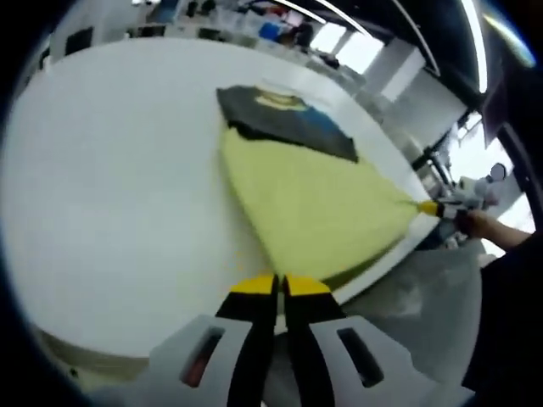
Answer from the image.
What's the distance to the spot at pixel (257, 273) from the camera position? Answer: The depth of the spot at pixel (257, 273) is 0.164 m.
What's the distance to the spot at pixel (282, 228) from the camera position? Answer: The depth of the spot at pixel (282, 228) is 0.193 m.
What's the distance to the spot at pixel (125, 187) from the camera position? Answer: The depth of the spot at pixel (125, 187) is 0.144 m.
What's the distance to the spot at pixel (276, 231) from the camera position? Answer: The depth of the spot at pixel (276, 231) is 0.189 m.
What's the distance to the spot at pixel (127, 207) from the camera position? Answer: The depth of the spot at pixel (127, 207) is 0.136 m.
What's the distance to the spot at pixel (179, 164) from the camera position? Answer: The depth of the spot at pixel (179, 164) is 0.193 m.
